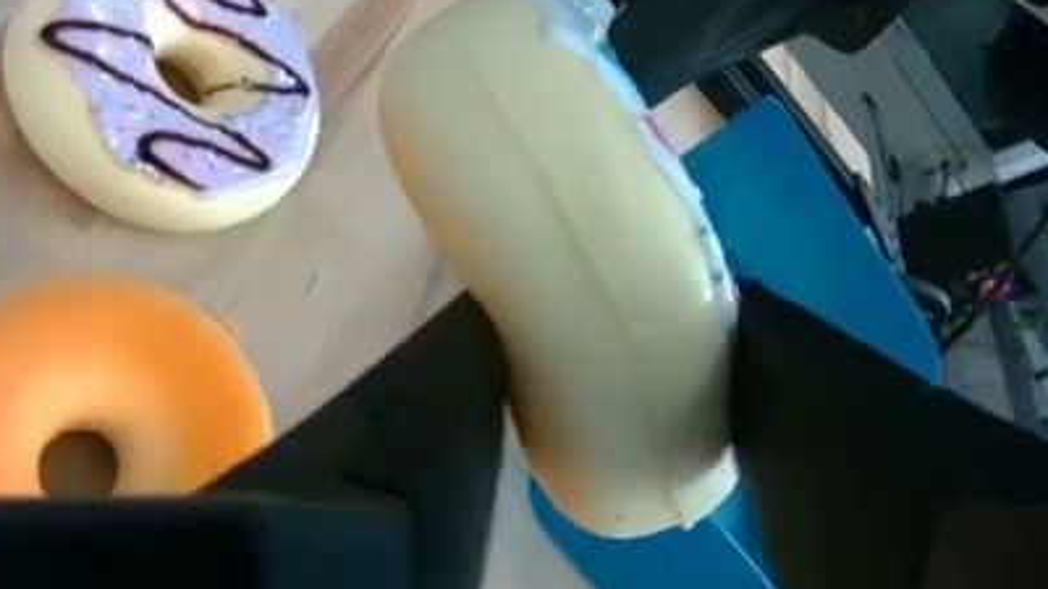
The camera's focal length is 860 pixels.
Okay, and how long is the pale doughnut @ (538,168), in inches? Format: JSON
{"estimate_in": 2.6}

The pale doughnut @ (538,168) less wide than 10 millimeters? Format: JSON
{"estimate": false}

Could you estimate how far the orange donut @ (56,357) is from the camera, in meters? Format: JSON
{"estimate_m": 0.167}

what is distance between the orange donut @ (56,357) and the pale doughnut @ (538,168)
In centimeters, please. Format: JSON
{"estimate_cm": 12.7}

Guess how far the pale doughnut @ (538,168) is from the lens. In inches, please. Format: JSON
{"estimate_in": 3.6}

